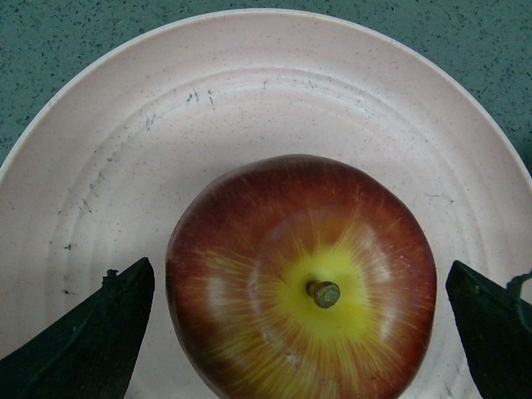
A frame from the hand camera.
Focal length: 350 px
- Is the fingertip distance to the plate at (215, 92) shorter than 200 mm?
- yes
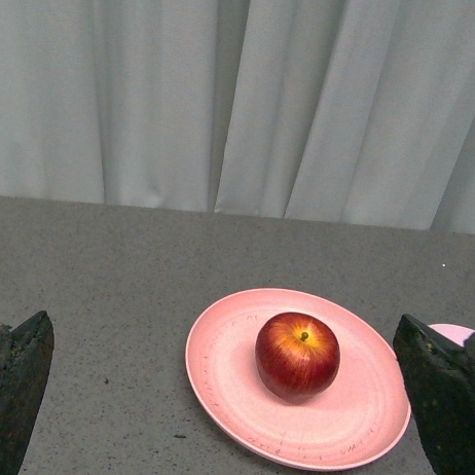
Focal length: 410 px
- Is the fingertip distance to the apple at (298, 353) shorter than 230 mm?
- no
